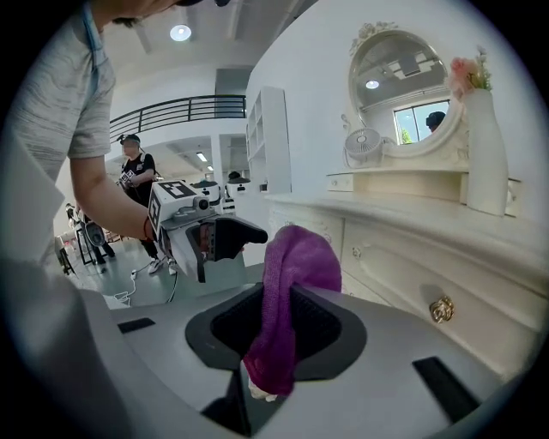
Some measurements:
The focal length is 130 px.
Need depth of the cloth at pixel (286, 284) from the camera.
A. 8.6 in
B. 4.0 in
B. 4.0 in

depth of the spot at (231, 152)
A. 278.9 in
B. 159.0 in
B. 159.0 in

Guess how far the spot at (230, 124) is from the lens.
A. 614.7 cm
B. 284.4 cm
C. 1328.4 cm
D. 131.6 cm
B. 284.4 cm

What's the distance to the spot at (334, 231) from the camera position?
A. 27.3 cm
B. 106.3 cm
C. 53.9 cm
A. 27.3 cm

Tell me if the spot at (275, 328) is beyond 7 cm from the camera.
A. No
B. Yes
B. Yes

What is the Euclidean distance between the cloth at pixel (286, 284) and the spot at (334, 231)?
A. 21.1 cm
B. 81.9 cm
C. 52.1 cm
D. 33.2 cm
A. 21.1 cm

